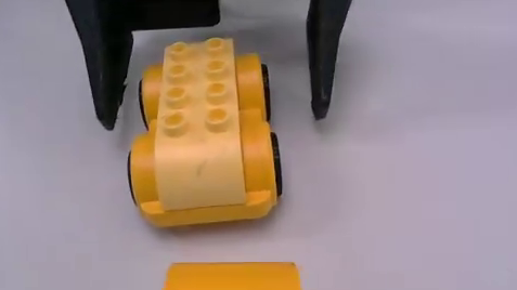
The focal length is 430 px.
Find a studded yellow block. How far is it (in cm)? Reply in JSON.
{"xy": [205, 166], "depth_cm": 15.4}
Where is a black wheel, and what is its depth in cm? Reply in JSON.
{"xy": [275, 141], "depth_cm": 17.0}
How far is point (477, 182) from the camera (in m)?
0.178
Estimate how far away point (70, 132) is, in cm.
22.8
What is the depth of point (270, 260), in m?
0.167
